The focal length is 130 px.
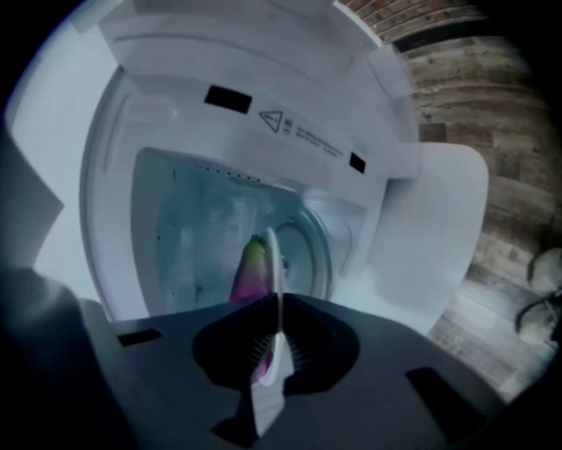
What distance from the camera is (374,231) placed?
0.158 metres

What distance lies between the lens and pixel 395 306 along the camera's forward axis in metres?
0.119

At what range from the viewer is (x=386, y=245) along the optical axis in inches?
5.71

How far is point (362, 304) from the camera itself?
0.510ft

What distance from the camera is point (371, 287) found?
0.498 ft

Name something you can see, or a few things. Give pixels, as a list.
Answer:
- eggplant [248, 272]
- white plate [276, 260]
